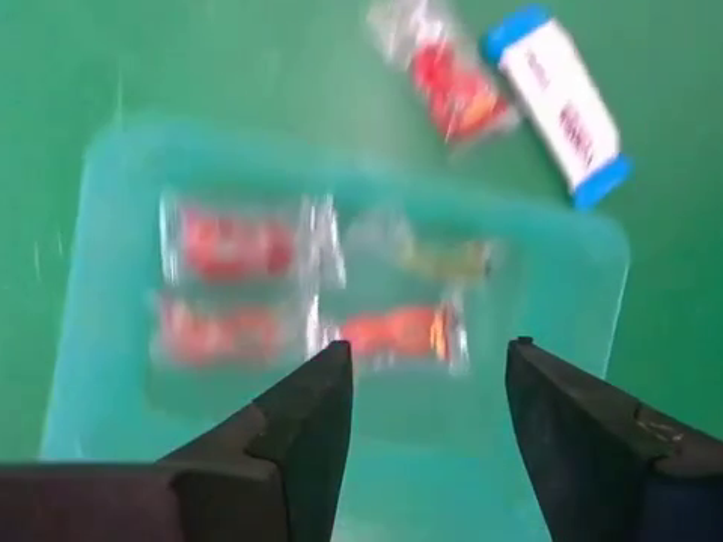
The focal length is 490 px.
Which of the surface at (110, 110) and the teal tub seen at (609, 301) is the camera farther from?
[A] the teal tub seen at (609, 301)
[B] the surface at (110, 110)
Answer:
[A]
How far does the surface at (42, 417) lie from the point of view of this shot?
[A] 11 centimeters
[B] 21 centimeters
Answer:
[B]
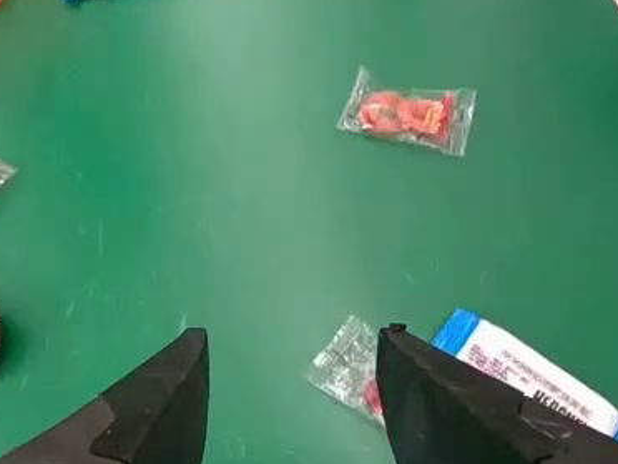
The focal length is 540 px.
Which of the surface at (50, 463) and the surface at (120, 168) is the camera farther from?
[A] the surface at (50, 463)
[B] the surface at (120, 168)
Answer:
[B]
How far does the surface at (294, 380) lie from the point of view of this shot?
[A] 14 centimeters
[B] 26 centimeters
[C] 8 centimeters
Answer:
[B]
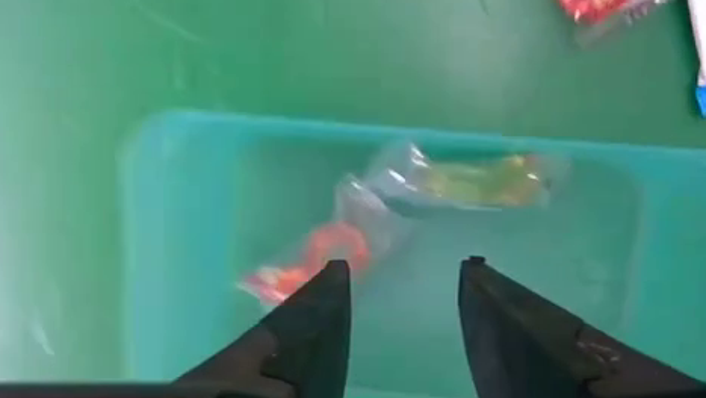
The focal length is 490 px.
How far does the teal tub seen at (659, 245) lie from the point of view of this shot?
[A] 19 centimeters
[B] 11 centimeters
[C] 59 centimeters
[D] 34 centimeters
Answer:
[A]
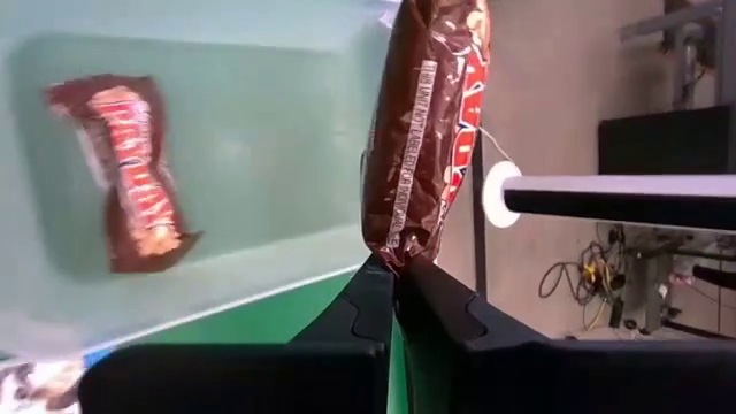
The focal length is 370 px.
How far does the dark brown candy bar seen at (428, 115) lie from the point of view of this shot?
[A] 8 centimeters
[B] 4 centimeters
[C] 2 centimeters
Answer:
[A]
